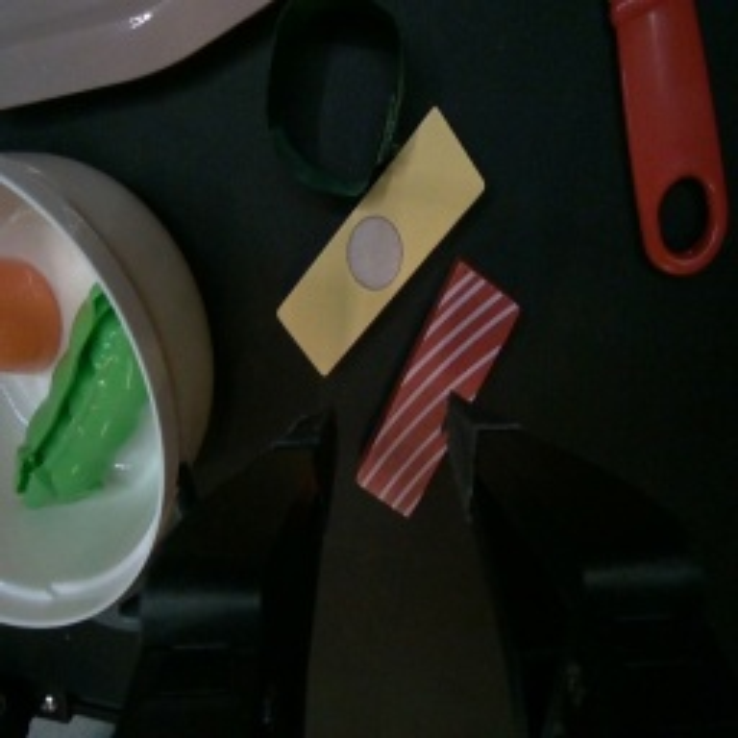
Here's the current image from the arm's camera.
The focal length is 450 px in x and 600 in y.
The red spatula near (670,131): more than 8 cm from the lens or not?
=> Yep.
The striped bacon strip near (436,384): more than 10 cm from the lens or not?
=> Yep.
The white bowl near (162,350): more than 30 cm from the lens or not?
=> Nope.
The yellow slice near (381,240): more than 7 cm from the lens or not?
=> Yep.
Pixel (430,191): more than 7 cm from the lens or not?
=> Yep.
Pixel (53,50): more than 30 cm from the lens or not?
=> Nope.
